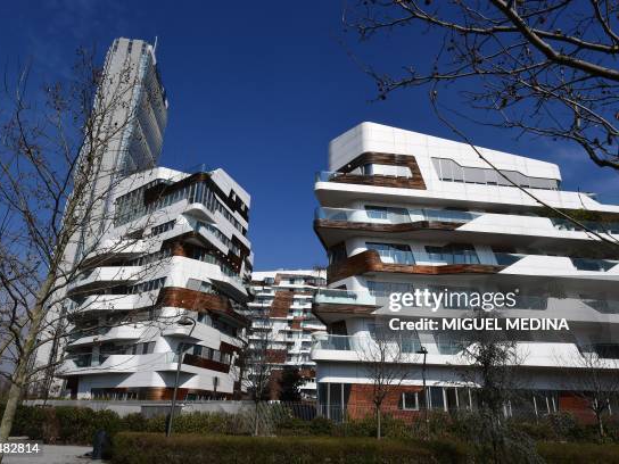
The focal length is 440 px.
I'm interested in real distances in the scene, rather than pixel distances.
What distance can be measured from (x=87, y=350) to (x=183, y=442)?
96.0 ft

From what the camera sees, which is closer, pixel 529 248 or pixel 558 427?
pixel 558 427

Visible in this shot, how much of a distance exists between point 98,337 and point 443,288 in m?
25.7

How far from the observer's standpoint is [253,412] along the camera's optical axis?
22116mm

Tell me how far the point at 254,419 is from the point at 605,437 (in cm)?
1562

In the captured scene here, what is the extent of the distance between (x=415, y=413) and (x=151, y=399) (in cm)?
1836

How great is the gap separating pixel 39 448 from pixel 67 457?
9.91 feet

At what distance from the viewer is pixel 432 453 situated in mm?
12466

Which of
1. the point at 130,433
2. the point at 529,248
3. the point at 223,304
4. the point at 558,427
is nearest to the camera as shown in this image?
the point at 130,433

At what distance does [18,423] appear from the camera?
22.2 m

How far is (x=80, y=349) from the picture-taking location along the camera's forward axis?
37841 mm

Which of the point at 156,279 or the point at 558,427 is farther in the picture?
the point at 156,279

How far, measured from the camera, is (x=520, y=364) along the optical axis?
2352 cm

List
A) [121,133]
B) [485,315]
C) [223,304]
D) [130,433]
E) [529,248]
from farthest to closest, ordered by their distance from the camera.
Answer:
[223,304]
[529,248]
[485,315]
[130,433]
[121,133]

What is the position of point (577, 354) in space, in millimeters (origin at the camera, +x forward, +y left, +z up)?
(24665, -14993, -6843)

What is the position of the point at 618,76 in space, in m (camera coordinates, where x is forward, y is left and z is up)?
(3.62, -2.54, 1.28)

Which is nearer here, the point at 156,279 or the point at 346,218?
the point at 346,218

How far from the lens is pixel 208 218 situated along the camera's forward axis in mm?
38569

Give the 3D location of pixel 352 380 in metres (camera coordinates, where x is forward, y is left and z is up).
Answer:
(23.98, -2.31, -8.04)

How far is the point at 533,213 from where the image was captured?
102 ft

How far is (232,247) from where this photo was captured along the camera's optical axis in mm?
43936

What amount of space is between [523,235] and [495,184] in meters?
4.78

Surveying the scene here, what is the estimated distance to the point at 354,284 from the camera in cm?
2681
